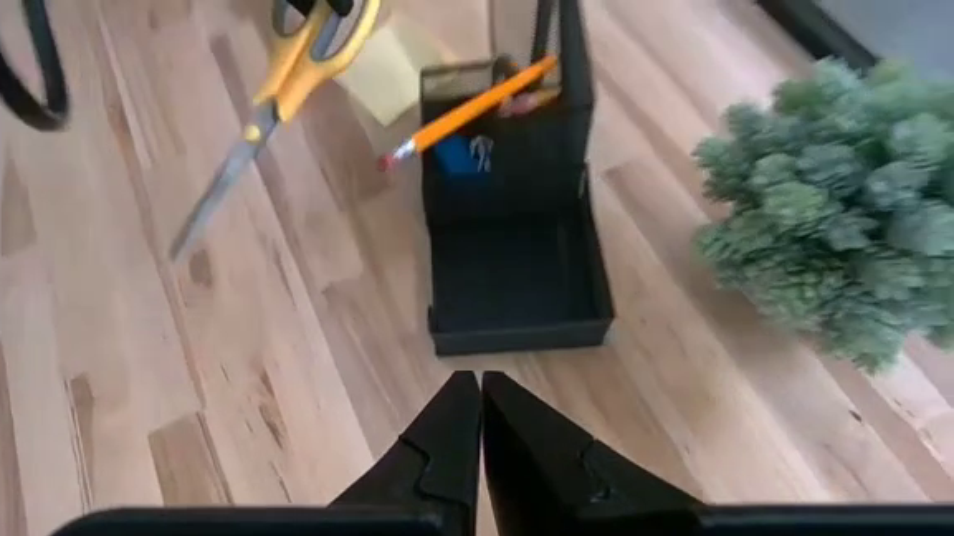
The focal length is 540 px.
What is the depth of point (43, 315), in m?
0.39
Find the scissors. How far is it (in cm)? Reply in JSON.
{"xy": [310, 60], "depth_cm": 27.7}
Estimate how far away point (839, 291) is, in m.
0.23
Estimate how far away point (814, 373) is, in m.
0.31
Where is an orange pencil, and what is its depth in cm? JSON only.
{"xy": [467, 113], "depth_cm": 25.6}
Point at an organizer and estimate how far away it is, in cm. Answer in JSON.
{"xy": [521, 298], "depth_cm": 34.7}
